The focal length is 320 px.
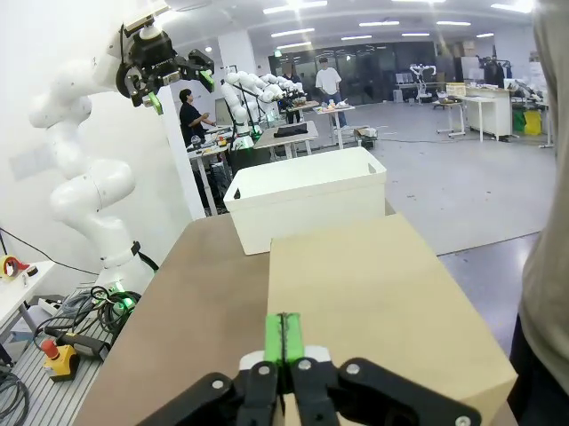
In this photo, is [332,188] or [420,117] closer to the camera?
[332,188]

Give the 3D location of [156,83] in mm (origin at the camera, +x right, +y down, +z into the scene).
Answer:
(-202, -216, 454)

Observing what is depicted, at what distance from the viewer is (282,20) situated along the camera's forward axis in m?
5.10

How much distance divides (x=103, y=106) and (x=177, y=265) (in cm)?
133.2

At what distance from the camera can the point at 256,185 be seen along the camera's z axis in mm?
870

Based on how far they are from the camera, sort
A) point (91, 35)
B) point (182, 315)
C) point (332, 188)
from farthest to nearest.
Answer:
1. point (91, 35)
2. point (332, 188)
3. point (182, 315)

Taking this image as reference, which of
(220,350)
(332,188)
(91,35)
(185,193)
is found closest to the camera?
(220,350)

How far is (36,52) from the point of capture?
1.39m

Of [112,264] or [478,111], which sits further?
[478,111]

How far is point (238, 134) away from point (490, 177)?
9.644 ft

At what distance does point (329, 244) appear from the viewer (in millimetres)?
462

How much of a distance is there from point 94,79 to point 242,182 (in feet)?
1.51

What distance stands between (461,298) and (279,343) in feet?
0.88

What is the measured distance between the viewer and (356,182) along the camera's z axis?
0.64 meters

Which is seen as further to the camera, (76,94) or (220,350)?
(76,94)

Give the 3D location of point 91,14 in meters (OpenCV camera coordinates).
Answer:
(-1.117, -1.191, 1.350)

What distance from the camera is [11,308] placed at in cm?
75.0

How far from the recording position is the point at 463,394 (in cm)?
20.2

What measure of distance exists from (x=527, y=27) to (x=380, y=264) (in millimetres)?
7050

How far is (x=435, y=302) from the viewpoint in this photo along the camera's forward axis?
0.31 metres

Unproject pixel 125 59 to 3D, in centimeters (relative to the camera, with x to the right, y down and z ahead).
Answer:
(-28.5, -28.9, 48.2)

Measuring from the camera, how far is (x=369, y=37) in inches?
205.05

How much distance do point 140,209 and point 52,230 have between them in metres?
0.87
